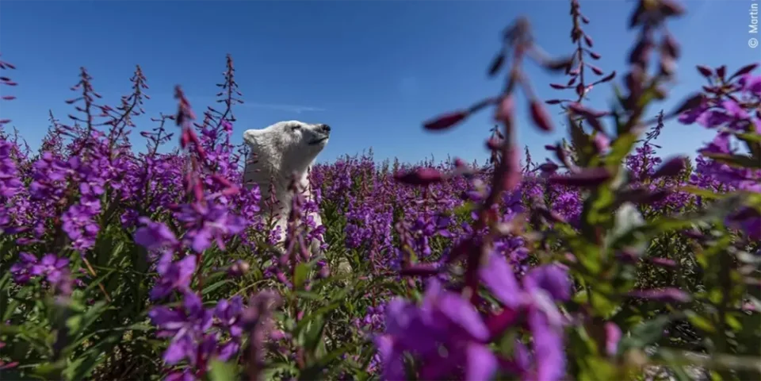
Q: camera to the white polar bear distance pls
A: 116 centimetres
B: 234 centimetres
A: B: 234 centimetres
